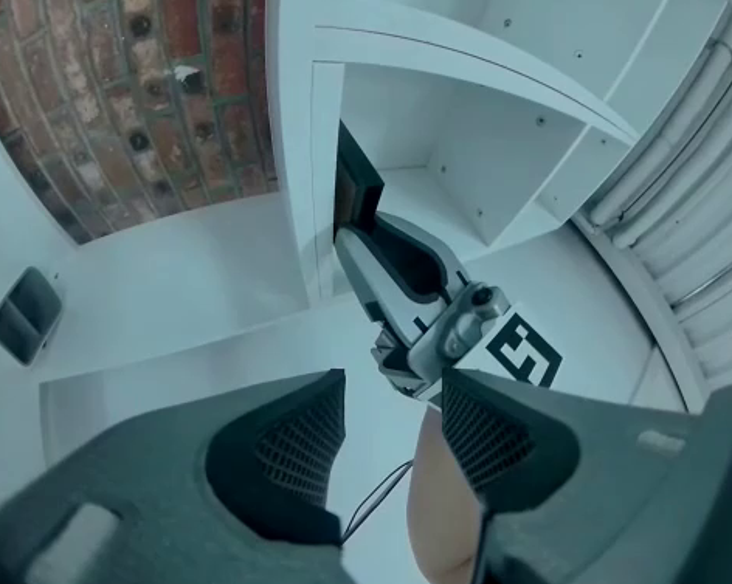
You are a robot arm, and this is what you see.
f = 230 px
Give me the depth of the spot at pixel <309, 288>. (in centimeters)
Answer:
25.9 centimeters
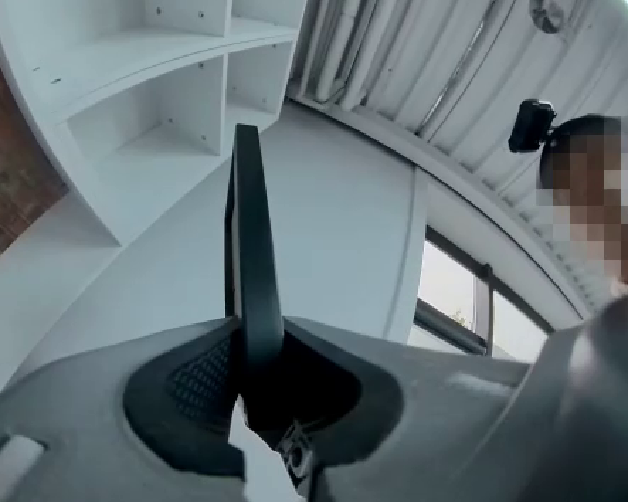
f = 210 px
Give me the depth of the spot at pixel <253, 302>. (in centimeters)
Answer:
10.0 centimeters
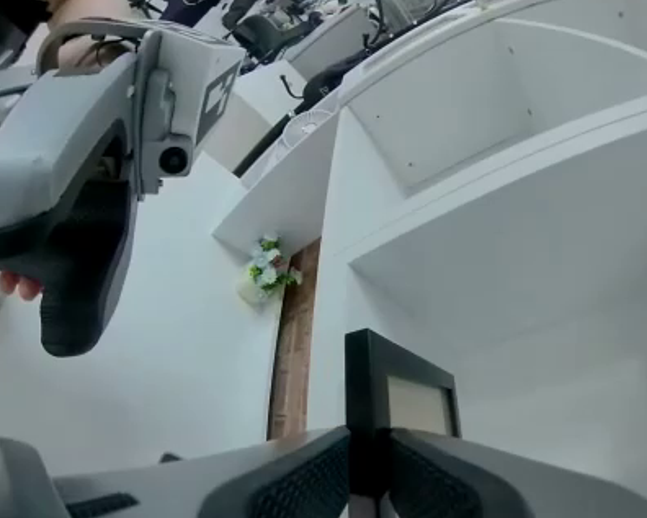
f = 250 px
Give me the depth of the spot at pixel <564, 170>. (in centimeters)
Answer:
9.3 centimeters
